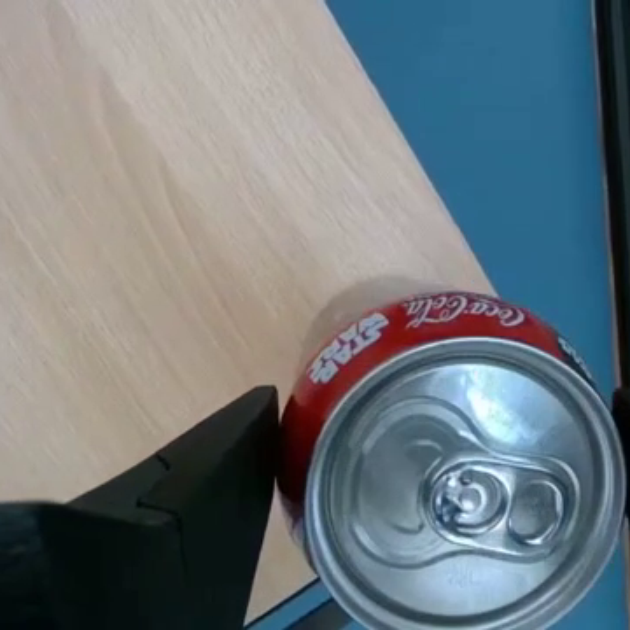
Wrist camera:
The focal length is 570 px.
lateral delta fingertips to the upright red can
left by 0.2 cm
